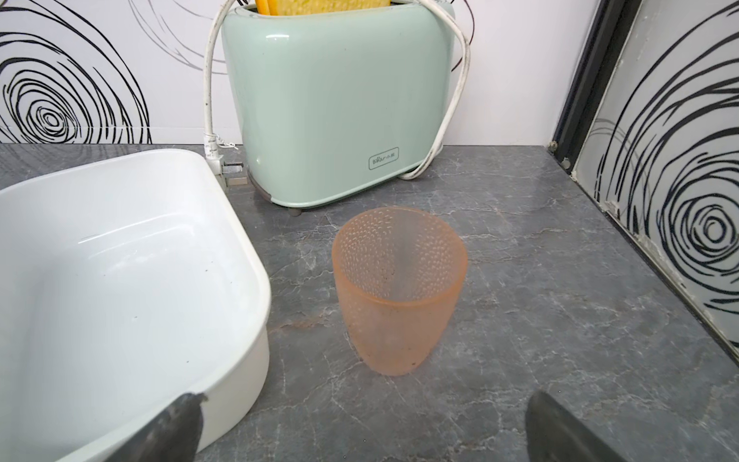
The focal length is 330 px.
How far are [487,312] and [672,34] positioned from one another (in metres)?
0.338

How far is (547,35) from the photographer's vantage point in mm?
415

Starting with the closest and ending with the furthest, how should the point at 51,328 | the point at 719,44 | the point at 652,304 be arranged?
the point at 51,328 < the point at 652,304 < the point at 719,44

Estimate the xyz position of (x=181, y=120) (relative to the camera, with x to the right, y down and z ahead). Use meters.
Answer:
(-0.283, -0.155, 0.483)

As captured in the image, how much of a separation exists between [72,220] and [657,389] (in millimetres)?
450

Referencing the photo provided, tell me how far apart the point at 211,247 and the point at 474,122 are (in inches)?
15.02

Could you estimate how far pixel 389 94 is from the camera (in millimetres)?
301

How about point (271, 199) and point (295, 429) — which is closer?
point (295, 429)

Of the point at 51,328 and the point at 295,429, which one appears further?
the point at 51,328

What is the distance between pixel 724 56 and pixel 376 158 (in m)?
0.313

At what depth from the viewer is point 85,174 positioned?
10.62 inches

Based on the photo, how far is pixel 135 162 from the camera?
28.9 cm

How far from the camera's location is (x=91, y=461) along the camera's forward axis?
0.126m

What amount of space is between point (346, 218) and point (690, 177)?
0.331m

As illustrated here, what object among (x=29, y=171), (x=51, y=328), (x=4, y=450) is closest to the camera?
(x=4, y=450)

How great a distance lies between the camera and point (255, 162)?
31.3 centimetres

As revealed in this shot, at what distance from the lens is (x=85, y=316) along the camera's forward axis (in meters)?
0.236

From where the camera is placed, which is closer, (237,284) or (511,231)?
(237,284)

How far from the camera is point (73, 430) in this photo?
18.4cm

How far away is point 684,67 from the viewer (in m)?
0.323

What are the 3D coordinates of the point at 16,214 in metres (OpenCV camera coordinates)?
(-0.283, -0.012, 0.259)

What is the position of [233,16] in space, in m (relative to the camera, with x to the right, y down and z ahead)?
(-0.112, -0.163, 0.259)

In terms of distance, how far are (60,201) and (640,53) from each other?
59.9 cm
